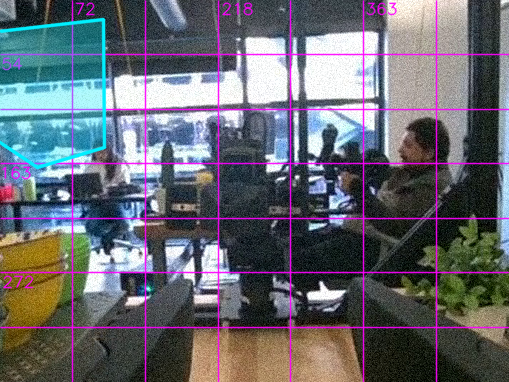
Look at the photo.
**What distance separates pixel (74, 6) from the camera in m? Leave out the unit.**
3.91

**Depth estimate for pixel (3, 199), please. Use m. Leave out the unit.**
3.65

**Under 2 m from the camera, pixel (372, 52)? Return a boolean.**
false

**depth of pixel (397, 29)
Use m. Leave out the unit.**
3.74

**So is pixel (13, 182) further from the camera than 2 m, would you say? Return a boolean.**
true

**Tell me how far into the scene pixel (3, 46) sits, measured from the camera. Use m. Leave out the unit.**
3.92

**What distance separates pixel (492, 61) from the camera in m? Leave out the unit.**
0.72

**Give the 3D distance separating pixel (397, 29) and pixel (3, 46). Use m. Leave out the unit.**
3.26

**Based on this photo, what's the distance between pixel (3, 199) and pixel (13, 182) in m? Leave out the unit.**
0.34

